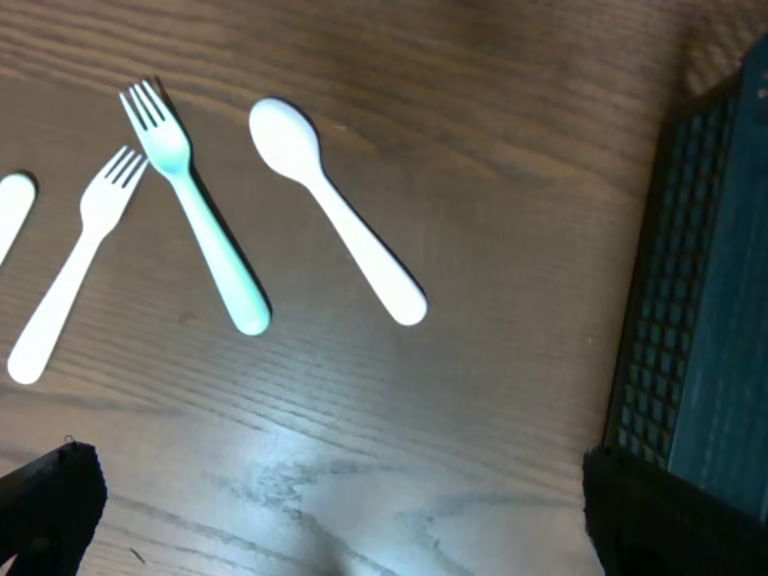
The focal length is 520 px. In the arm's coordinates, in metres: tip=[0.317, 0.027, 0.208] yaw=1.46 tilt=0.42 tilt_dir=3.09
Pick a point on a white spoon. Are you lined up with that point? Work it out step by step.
White spoon: pixel (285, 136)
Where the gripper would land: (345, 332)
Error right in the image ≈ -0.037 m
Error up in the image ≈ 0.116 m
Image right, in the arm's axes = (cos(yaw), sin(yaw)) = (cos(1.46), sin(1.46)) = (0.111, 0.994)
Image up, in the arm's axes = (-sin(yaw), cos(yaw)) = (-0.994, 0.111)
Move = error right × image right + error up × image up = -0.037 × (0.111, 0.994) + 0.116 × (-0.994, 0.111) = (-0.119, -0.024) m
Target = tip + move = (0.317, 0.027) + (-0.119, -0.024) = (0.198, 0.003) m
Distance to move = √((-0.119)² + (-0.024)²) = 0.121 m
Lined up (within 0.02 m)? 0.121 ≥ 0.02, so no
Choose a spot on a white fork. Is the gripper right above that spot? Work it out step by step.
White fork: pixel (111, 189)
Where the gripper would land: (345, 332)
Error right in the image ≈ -0.142 m
Error up in the image ≈ 0.085 m
Image right, in the arm's axes = (cos(yaw), sin(yaw)) = (cos(1.46), sin(1.46)) = (0.111, 0.994)
Image up, in the arm's axes = (-sin(yaw), cos(yaw)) = (-0.994, 0.111)
Move = error right × image right + error up × image up = -0.142 × (0.111, 0.994) + 0.085 × (-0.994, 0.111) = (-0.100, -0.132) m
Target = tip + move = (0.317, 0.027) + (-0.100, -0.132) = (0.217, -0.105) m
Distance to move = √((-0.100)² + (-0.132)²) = 0.166 m
Lined up (within 0.02 m)? 0.166 ≥ 0.02, so no
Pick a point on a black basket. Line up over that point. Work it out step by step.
Black basket: pixel (725, 402)
Where the gripper would land: (345, 332)
Error right in the image ≈ 0.225 m
Error up in the image ≈ -0.037 m
Image right, in the arm's axes = (cos(yaw), sin(yaw)) = (cos(1.46), sin(1.46)) = (0.111, 0.994)
Image up, in the arm's axes = (-sin(yaw), cos(yaw)) = (-0.994, 0.111)
Move = error right × image right + error up × image up = 0.225 × (0.111, 0.994) + (-0.037) × (-0.994, 0.111) = (0.062, 0.220) m
Target = tip + move = (0.317, 0.027) + (0.062, 0.220) = (0.379, 0.247) m
Distance to move = √(0.062² + 0.220²) = 0.229 m
Lined up before the move (within 0.02 m)? 0.229 ≥ 0.02, so no
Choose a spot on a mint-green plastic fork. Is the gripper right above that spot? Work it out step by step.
Mint-green plastic fork: pixel (152, 119)
Where the gripper would land: (345, 332)
Error right in the image ≈ -0.117 m
Error up in the image ≈ 0.127 m
Image right, in the arm's axes = (cos(yaw), sin(yaw)) = (cos(1.46), sin(1.46)) = (0.111, 0.994)
Image up, in the arm's axes = (-sin(yaw), cos(yaw)) = (-0.994, 0.111)
Move = error right × image right + error up × image up = -0.117 × (0.111, 0.994) + 0.127 × (-0.994, 0.111) = (-0.139, -0.102) m
Target = tip + move = (0.317, 0.027) + (-0.139, -0.102) = (0.178, -0.075) m
Distance to move = √((-0.139)² + (-0.102)²) = 0.172 m
Lined up (within 0.02 m)? 0.172 ≥ 0.02, so no
